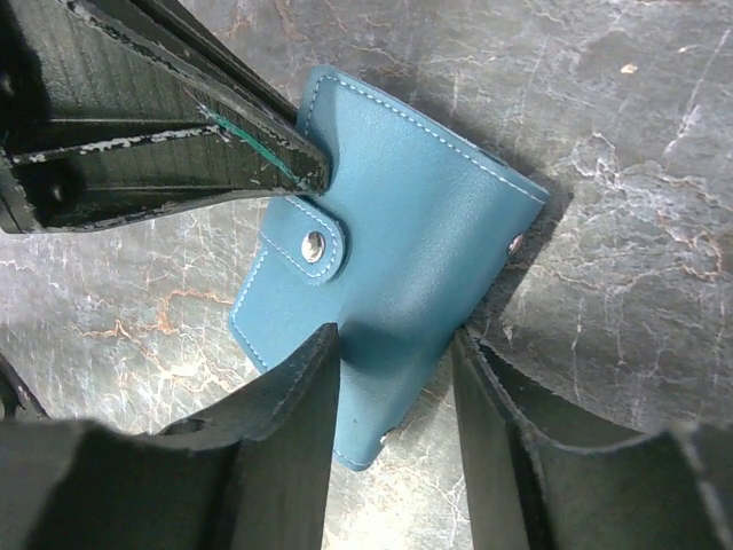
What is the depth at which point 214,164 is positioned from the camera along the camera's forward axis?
0.480ft

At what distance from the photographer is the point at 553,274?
13.3 centimetres

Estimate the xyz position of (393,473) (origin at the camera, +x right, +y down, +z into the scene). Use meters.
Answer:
(0.010, 0.070, 0.173)

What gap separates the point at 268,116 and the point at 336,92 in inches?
0.93

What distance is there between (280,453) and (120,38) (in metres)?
0.10

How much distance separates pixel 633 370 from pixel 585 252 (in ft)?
0.11

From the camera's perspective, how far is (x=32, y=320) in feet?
1.17

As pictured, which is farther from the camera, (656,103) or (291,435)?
(656,103)

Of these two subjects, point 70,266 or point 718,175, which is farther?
point 70,266

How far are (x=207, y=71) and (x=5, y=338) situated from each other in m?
0.36

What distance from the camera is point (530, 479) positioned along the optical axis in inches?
2.24

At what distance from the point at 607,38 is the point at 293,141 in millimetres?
87

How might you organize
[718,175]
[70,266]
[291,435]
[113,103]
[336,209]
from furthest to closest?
[70,266], [336,209], [113,103], [718,175], [291,435]

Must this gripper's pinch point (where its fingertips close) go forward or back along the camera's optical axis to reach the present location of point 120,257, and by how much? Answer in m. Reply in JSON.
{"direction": "forward", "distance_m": 0.125}

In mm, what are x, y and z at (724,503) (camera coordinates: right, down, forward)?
(23, 14, 29)

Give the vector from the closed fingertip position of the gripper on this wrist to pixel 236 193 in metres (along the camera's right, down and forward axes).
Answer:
(-0.048, -0.042, 0.005)

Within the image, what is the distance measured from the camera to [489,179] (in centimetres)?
12.3

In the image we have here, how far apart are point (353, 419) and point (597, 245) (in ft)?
0.29

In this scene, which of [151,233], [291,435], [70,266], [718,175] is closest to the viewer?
[291,435]

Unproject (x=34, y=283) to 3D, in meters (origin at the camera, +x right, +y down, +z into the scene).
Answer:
(-0.222, 0.006, 0.347)

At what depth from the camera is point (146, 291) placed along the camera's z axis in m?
0.26

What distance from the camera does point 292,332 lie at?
0.17 metres

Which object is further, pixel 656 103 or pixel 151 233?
pixel 151 233

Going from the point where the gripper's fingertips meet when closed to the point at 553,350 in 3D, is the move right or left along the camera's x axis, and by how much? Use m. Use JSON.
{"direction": "right", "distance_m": 0.043}

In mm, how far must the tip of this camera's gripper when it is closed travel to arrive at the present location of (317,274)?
31

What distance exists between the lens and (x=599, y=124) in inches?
4.81

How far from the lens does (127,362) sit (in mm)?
280
